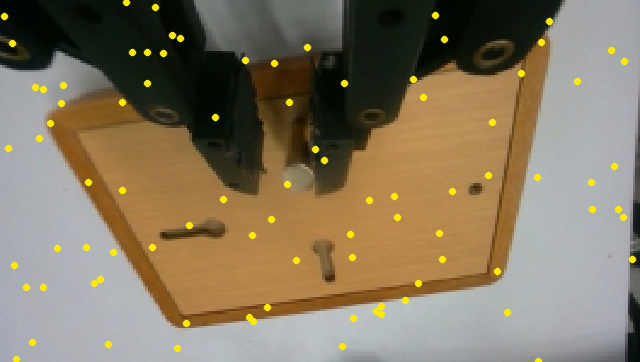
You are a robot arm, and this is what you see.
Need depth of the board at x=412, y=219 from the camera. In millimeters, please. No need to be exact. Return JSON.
{"result_mm": 144}
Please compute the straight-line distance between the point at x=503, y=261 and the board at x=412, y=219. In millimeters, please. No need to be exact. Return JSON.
{"result_mm": 59}
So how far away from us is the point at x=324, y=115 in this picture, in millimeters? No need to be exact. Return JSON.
{"result_mm": 73}
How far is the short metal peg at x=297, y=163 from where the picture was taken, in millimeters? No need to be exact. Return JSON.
{"result_mm": 80}
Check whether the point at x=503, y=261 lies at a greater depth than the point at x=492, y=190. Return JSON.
{"result": true}
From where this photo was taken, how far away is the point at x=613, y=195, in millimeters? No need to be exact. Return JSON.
{"result_mm": 165}
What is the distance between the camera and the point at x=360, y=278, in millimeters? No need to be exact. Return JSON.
{"result_mm": 161}
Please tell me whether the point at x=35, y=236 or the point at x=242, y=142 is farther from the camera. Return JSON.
{"result": "point at x=35, y=236"}
